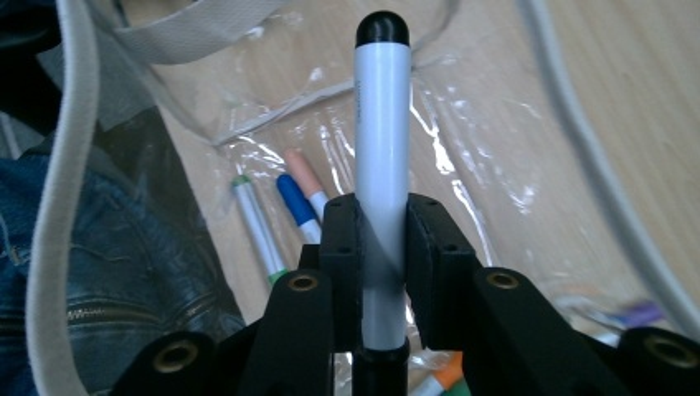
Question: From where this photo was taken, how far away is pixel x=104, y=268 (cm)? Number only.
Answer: 26.5

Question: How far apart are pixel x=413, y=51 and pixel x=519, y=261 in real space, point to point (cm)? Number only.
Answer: 21.7

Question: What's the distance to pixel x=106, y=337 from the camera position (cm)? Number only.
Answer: 24.0

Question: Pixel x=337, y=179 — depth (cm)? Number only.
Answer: 32.0

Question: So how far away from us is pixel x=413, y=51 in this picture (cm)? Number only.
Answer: 34.3

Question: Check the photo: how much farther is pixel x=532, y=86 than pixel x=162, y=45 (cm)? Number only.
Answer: 18.2

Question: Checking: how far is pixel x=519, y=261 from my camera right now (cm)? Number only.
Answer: 31.3

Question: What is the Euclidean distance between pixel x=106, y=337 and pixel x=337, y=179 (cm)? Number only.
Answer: 20.5

